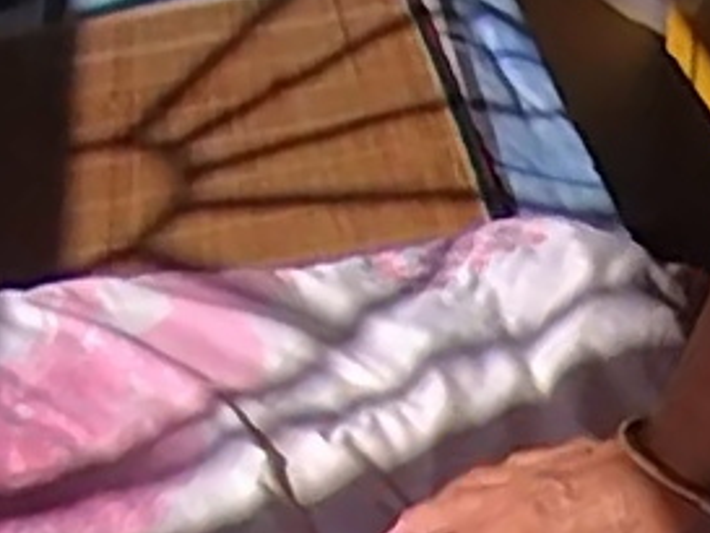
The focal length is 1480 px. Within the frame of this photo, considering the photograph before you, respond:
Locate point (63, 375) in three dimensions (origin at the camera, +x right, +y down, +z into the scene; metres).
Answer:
(-0.165, 0.062, 0.842)

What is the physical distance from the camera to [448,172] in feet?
3.358

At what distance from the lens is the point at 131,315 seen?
88.7cm

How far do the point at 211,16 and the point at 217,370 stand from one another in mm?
512

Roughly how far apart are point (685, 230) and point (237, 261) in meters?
0.925

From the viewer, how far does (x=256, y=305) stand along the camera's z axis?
881mm

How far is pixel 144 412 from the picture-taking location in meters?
0.809

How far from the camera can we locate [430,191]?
100.7 cm

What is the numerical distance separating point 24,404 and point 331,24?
1.732 feet

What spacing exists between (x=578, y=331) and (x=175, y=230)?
0.323 m

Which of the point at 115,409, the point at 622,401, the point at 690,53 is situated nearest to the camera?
the point at 622,401

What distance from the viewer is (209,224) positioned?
0.987m

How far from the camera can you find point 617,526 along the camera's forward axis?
603mm

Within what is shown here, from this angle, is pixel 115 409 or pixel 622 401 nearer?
pixel 622 401

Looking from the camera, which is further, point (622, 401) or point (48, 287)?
point (48, 287)

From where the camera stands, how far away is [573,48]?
1645 mm

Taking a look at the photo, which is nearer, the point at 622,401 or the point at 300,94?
the point at 622,401

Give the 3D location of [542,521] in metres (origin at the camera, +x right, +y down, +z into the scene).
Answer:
(0.078, 0.107, 0.614)

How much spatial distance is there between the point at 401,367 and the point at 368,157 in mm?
272

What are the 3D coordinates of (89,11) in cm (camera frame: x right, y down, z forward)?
(-22.6, -21.6, 129.0)

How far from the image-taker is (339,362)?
0.823 m

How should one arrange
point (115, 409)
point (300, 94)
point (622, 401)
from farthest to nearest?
1. point (300, 94)
2. point (115, 409)
3. point (622, 401)

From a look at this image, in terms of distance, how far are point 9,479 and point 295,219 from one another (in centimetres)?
29.3
